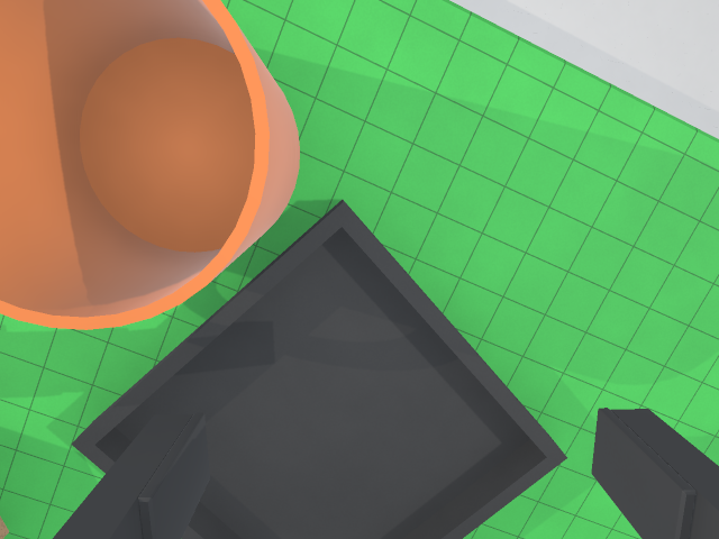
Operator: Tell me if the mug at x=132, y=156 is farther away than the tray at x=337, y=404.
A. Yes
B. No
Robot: B. No
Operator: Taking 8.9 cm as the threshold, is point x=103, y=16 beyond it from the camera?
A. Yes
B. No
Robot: A. Yes
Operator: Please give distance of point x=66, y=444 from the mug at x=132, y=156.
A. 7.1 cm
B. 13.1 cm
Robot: B. 13.1 cm
